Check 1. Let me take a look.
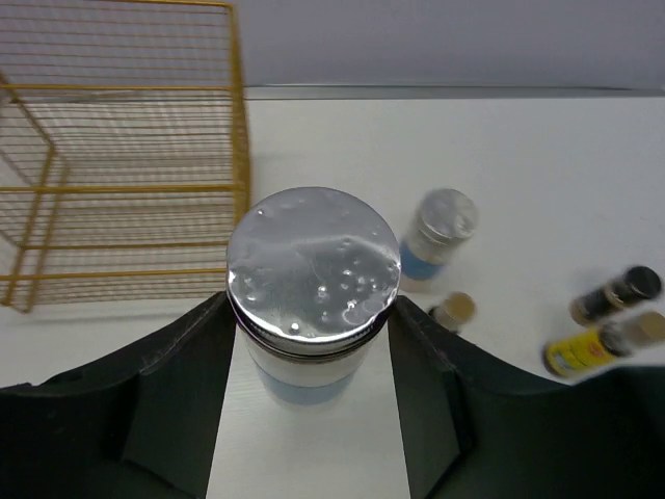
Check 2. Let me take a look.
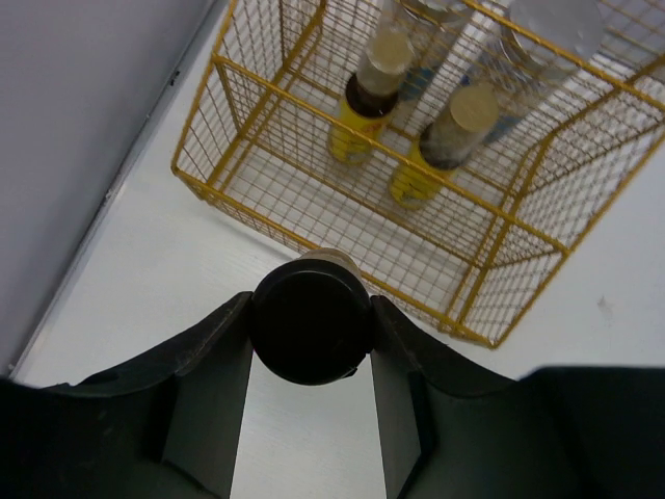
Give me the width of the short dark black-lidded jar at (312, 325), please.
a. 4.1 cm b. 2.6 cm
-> a. 4.1 cm
